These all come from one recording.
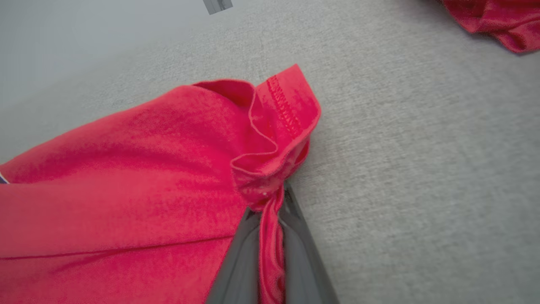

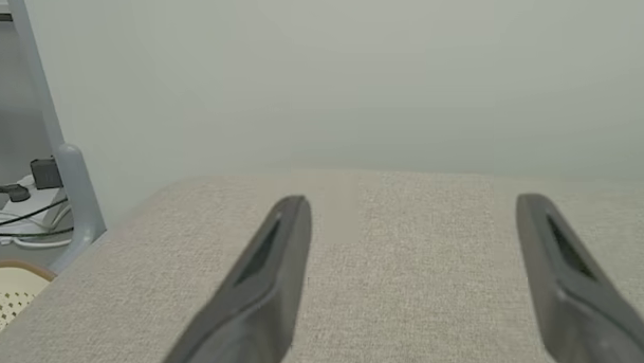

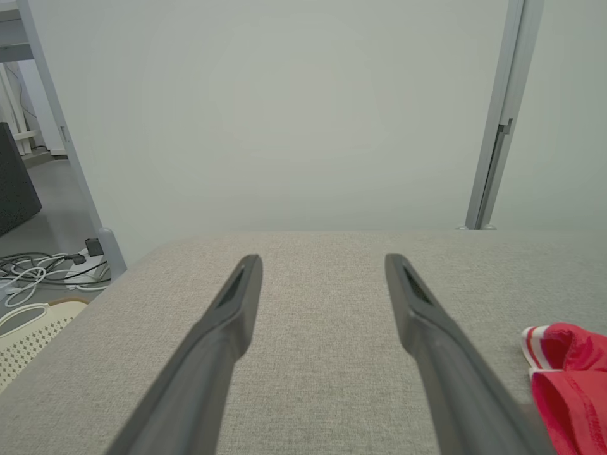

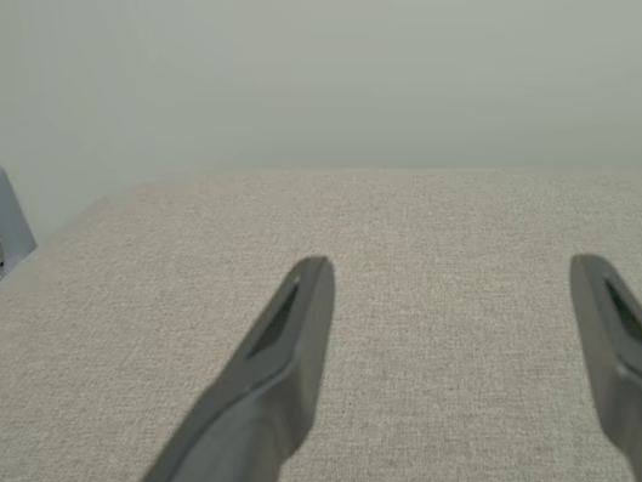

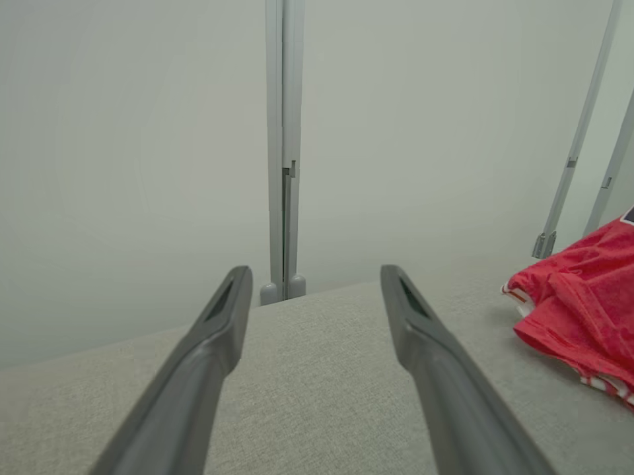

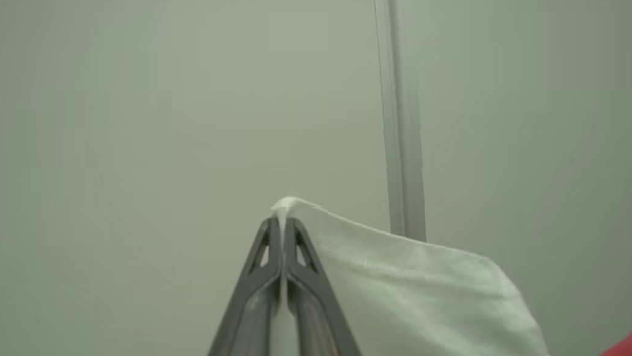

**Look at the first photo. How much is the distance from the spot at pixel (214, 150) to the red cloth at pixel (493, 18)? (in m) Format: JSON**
{"estimate_m": 0.171}

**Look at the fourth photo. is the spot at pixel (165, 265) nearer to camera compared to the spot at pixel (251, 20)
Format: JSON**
{"estimate": true}

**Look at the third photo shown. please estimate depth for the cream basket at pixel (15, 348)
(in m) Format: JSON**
{"estimate_m": 0.679}

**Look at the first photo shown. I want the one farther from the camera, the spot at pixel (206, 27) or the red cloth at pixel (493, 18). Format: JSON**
{"estimate": "spot at pixel (206, 27)"}

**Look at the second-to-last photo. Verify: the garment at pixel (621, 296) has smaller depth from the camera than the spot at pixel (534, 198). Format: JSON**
{"estimate": true}

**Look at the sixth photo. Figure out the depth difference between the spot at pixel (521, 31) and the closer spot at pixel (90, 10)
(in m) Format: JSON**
{"estimate_m": 0.176}

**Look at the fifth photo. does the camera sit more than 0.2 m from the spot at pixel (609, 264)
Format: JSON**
{"estimate": true}

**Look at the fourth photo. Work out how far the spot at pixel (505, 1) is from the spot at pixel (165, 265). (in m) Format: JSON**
{"estimate_m": 0.506}

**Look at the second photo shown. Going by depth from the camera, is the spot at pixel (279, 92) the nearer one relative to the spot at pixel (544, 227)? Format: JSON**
{"estimate": false}

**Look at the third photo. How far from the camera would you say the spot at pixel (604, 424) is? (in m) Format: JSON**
{"estimate_m": 0.150}

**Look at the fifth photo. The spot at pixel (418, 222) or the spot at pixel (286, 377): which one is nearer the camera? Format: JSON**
{"estimate": "spot at pixel (286, 377)"}

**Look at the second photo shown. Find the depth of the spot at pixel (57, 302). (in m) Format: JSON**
{"estimate_m": 0.388}

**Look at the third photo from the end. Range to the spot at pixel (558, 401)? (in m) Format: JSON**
{"estimate_m": 0.259}

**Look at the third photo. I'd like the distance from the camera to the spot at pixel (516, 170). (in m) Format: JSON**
{"estimate_m": 0.700}

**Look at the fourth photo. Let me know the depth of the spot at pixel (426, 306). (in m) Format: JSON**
{"estimate_m": 0.332}

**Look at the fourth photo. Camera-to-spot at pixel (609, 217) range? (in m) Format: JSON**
{"estimate_m": 0.386}

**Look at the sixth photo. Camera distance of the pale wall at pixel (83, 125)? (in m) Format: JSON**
{"estimate_m": 0.356}

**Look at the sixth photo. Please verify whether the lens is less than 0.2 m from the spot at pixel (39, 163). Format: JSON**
{"estimate": false}

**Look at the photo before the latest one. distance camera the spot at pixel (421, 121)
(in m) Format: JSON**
{"estimate_m": 0.760}

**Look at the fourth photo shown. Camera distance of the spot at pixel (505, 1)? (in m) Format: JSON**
{"estimate_m": 0.674}

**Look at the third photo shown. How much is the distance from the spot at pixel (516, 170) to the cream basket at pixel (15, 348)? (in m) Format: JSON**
{"estimate_m": 1.205}

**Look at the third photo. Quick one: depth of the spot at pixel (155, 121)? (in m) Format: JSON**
{"estimate_m": 0.737}

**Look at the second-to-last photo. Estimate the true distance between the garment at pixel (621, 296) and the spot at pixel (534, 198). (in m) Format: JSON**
{"estimate_m": 0.920}

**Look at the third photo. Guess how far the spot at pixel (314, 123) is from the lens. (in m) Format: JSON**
{"estimate_m": 0.703}

